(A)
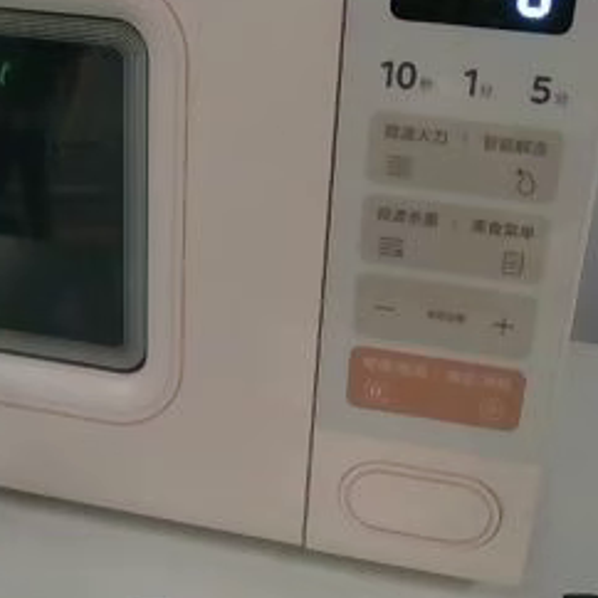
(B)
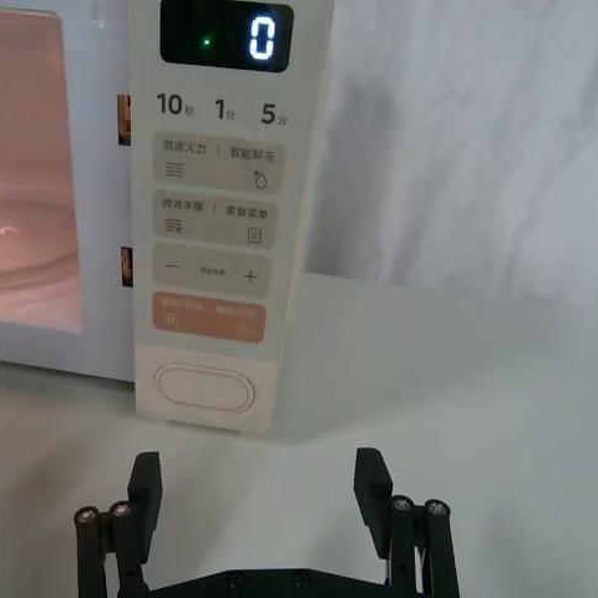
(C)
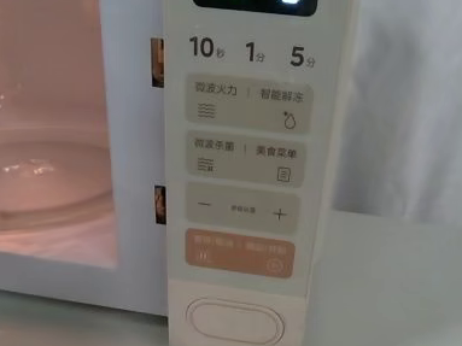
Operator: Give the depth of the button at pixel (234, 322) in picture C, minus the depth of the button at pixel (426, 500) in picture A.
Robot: -6.7 centimetres.
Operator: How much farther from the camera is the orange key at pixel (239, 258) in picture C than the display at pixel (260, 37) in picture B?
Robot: 6.3 centimetres.
